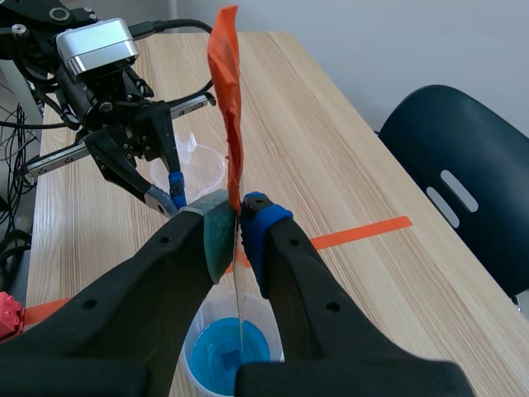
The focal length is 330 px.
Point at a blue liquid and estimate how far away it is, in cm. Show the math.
Position in the image: (216, 361)
Edges: (198, 381), (255, 327)
Span in pixels = sqrt((255 - 198)^2 + (381 - 327)^2) = 79 px
Physical span ≈ 7.7 cm
Depth = focal length * physical span / span in pixels = 330 * 7.7 / 79 = 32.2 cm
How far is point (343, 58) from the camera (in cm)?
110.2
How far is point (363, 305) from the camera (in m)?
0.42
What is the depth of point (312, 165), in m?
0.57
